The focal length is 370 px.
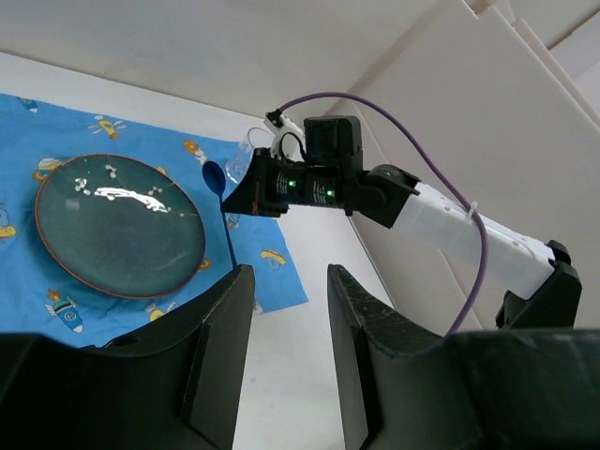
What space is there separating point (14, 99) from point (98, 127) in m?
0.102

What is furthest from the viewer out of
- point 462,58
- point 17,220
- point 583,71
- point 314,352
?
point 583,71

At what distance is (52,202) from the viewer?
42.6 centimetres

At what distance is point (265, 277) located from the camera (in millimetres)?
637

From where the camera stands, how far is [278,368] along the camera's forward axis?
0.559m

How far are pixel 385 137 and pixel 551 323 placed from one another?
0.636 meters

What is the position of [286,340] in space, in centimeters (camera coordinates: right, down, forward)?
(-2.6, 18.0, 59.8)

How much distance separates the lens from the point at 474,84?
806 millimetres

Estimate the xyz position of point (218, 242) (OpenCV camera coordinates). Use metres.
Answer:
(-0.137, 0.020, 0.600)

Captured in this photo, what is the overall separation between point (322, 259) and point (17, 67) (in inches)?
23.33

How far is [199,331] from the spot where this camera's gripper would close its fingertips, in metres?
0.072

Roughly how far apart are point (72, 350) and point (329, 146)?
0.446m

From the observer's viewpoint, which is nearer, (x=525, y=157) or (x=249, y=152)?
(x=249, y=152)

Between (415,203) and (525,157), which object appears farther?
(525,157)

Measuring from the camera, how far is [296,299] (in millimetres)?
663

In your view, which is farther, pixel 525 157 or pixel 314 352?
pixel 525 157

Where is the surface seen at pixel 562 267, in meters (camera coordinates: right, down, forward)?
(0.297, 0.043, 0.414)

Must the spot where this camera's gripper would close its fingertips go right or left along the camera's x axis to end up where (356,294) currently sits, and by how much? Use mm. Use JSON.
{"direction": "right", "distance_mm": 21}

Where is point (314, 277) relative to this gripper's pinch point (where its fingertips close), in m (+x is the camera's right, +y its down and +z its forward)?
(0.030, 0.079, 0.582)

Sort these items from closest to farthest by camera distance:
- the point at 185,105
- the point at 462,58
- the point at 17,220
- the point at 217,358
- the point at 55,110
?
the point at 217,358 → the point at 17,220 → the point at 55,110 → the point at 185,105 → the point at 462,58

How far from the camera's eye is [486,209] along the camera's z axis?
0.811 meters

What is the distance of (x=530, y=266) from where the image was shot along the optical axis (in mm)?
418

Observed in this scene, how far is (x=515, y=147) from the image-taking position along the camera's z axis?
0.769m

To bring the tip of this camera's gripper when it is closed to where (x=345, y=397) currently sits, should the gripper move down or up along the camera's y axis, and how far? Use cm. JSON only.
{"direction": "down", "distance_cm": 2.5}

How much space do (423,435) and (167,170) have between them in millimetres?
618

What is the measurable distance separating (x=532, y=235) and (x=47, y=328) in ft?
2.767

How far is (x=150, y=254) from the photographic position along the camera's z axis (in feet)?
1.624
